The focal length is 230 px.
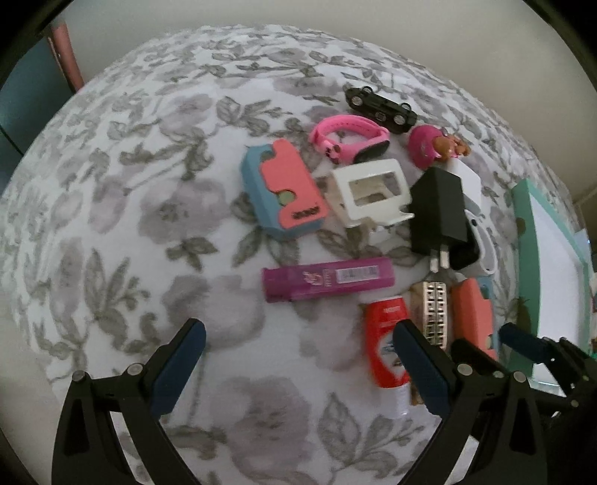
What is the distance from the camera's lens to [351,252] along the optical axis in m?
0.15

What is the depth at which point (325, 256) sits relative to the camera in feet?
0.48

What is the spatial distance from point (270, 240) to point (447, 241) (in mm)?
115

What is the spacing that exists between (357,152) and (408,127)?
0.247 ft

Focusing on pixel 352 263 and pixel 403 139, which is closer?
pixel 352 263

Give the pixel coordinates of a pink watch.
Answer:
[351, 142]

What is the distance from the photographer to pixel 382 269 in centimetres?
13.5

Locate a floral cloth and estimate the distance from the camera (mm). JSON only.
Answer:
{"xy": [149, 209], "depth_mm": 148}

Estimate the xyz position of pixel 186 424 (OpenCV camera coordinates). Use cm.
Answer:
(-7.0, 10.6, 10.3)

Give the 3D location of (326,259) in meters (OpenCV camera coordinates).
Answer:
(0.019, 0.002, 0.146)

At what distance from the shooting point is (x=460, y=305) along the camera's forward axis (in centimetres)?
12.9

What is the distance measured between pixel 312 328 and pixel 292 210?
0.230 ft

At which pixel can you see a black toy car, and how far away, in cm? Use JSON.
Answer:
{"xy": [381, 109], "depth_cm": 17.4}

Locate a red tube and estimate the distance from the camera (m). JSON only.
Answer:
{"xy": [384, 343], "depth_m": 0.115}

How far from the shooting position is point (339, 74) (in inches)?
8.96

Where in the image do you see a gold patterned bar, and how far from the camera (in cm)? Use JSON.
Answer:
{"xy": [433, 310], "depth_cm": 12.5}

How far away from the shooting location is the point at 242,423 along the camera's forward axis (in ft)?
0.35

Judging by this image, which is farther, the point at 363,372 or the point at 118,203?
the point at 118,203

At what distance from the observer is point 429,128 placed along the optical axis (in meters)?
0.15

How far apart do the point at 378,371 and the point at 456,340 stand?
66mm

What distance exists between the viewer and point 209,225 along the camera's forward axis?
14.7 centimetres

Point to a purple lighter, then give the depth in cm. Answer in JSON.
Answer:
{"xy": [328, 279], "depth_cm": 13.1}

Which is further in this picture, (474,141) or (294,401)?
(474,141)
